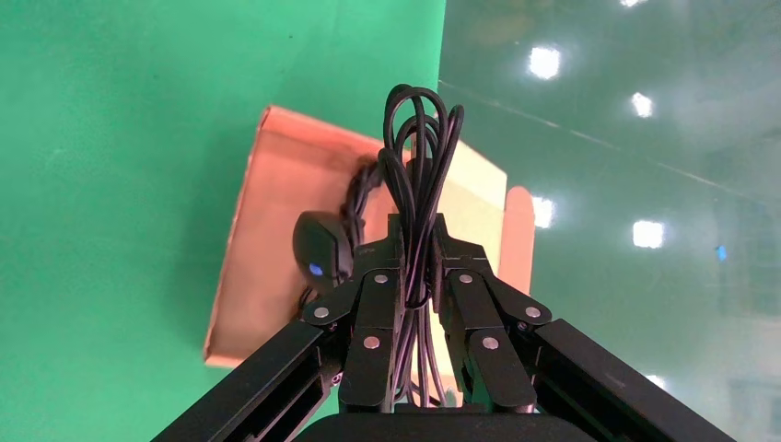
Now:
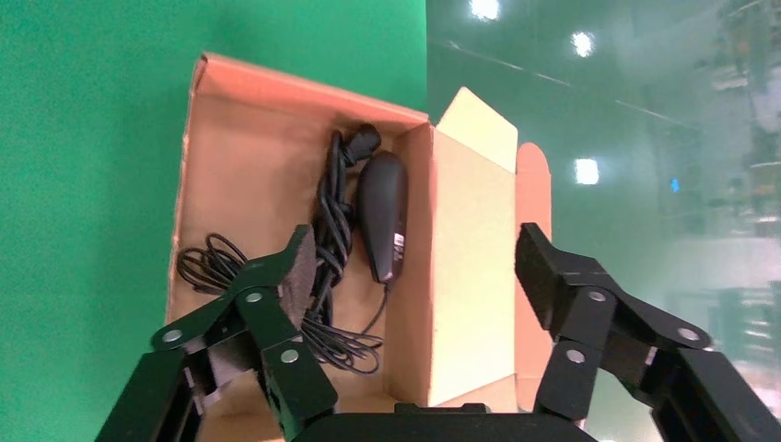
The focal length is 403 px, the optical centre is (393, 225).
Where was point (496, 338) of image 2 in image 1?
hidden
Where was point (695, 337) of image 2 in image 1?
on the gripper
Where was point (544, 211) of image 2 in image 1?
[527, 245]
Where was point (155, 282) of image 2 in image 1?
[216, 250]
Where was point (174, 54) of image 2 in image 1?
[252, 101]
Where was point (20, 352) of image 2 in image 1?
[130, 279]
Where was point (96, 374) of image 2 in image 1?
[170, 304]
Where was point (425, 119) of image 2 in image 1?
hidden
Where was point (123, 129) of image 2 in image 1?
[213, 146]
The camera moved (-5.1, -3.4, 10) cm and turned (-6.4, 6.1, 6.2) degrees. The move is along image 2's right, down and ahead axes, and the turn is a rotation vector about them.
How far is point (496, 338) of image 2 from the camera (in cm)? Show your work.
Match in image 1: hidden, so can't triangulate
Depth: about 40.9 cm
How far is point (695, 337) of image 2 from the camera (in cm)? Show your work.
Match in image 1: it moves with the camera, so can't triangulate
Depth: about 9.4 cm
